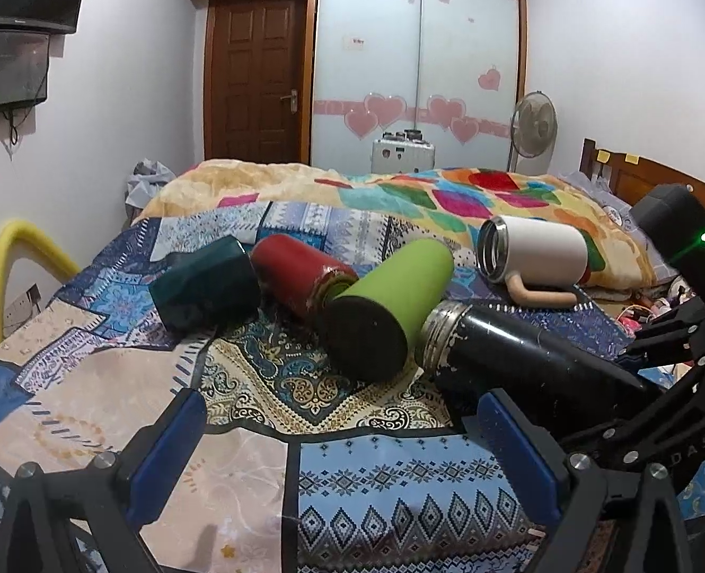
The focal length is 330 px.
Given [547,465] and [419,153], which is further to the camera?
[419,153]

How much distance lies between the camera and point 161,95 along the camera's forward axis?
165.4 centimetres

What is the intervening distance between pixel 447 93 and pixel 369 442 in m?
2.305

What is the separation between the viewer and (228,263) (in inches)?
9.91

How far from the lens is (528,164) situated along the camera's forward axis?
1.947 metres

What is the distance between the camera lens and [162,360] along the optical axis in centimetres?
21.1

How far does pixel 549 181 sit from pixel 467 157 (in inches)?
40.83

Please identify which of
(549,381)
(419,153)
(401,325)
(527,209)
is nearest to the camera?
(549,381)

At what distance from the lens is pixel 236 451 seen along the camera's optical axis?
0.505ft

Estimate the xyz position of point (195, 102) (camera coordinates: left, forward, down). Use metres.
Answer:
(1.327, 2.234, -1.594)

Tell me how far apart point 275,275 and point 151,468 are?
0.736 feet

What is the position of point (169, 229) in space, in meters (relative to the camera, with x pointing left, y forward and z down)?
(0.387, 0.607, -0.125)

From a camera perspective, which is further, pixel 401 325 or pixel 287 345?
pixel 287 345

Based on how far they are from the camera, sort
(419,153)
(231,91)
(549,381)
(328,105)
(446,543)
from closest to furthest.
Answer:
(446,543), (549,381), (419,153), (328,105), (231,91)

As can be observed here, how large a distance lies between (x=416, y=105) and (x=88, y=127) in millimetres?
1939

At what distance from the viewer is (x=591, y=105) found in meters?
1.223

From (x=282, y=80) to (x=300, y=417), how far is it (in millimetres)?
2769

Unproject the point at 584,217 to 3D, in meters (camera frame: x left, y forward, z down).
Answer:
(-0.754, 0.844, -0.230)

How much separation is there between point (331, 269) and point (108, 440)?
8.20 inches

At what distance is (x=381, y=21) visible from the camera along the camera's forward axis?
161.6 centimetres

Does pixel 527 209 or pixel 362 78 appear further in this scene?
pixel 362 78

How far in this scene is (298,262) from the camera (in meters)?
0.271

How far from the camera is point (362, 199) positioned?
659 millimetres
